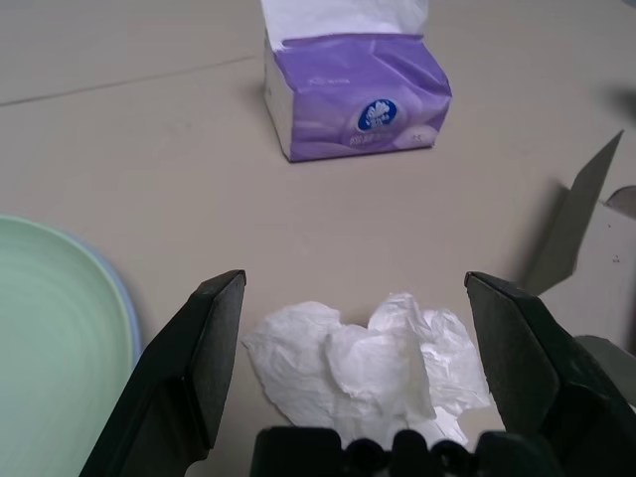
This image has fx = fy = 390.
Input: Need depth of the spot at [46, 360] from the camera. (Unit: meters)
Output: 0.160 m
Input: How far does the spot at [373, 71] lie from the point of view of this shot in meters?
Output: 0.258 m
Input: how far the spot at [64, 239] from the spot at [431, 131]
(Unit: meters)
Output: 0.247 m
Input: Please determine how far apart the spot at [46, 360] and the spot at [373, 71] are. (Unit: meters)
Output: 0.243 m
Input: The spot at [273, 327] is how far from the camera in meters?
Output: 0.187 m
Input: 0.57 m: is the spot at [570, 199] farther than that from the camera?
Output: no
